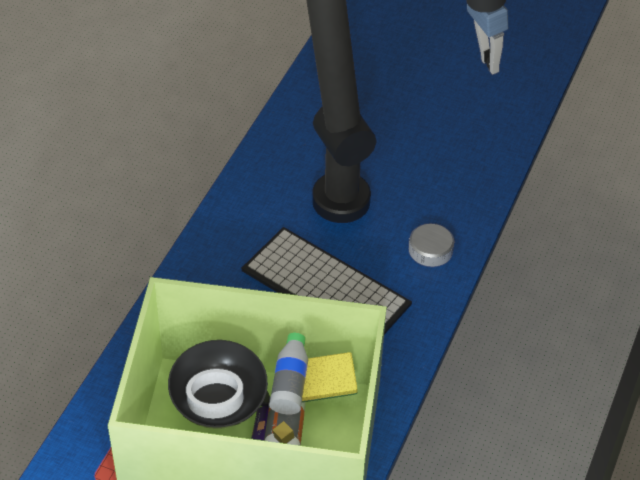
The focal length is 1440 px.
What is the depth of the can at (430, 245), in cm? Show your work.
Physical span: about 8.3 cm
Edges: (409, 245), (453, 245)
Span in pixels = 453 - 409 = 44 px
Distance = focal length * physical span / span in pixels = 1440 * 8.3 / 44 = 271.6 cm
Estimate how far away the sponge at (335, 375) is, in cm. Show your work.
Physical span: about 8.2 cm
Edges: (305, 380), (354, 373)
Span in pixels = sqrt((354 - 305)^2 + (380 - 373)^2) = 49 px
Distance = focal length * physical span / span in pixels = 1440 * 8.2 / 49 = 241.0 cm
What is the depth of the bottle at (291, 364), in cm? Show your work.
Physical span: about 13.6 cm
Edges: (283, 413), (297, 333)
Span in pixels = sqrt((297 - 283)^2 + (413 - 333)^2) = 81 px
Distance = focal length * physical span / span in pixels = 1440 * 13.6 / 81 = 241.8 cm
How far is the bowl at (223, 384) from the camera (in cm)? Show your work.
Physical span: about 16.0 cm
Edges: (168, 384), (267, 384)
Span in pixels = 267 - 168 = 99 px
Distance = focal length * physical span / span in pixels = 1440 * 16.0 / 99 = 232.7 cm
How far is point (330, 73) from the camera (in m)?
2.519
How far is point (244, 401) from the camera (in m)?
2.360
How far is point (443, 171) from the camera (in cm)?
290.1
